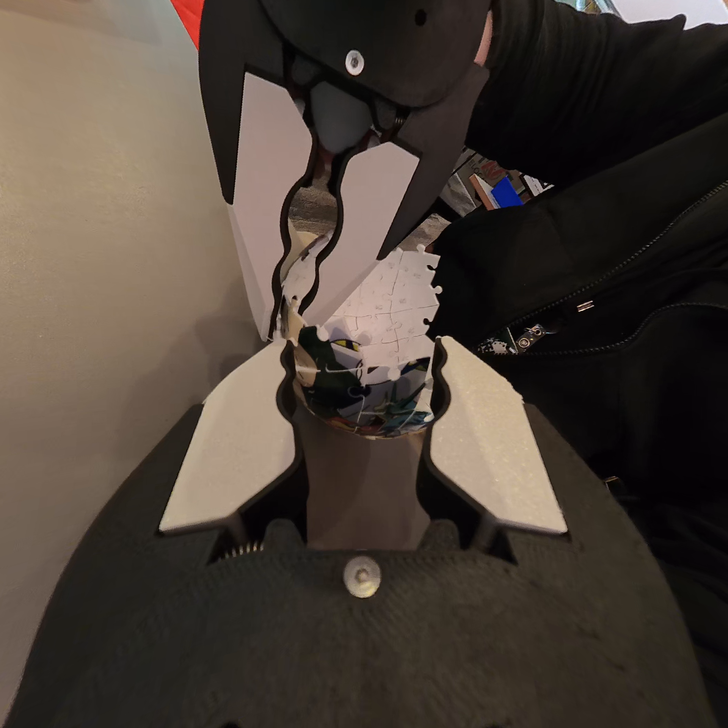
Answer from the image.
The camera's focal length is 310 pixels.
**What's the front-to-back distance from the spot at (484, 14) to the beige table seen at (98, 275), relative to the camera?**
About 2.3 in

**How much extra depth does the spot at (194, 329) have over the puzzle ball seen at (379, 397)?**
About 1.5 in

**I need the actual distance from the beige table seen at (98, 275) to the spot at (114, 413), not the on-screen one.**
About 2.9 in

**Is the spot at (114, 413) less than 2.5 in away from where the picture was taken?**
No

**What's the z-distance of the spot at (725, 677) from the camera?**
About 6.7 in

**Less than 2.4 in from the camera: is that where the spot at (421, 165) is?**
No

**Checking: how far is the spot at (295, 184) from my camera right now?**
About 4.5 in

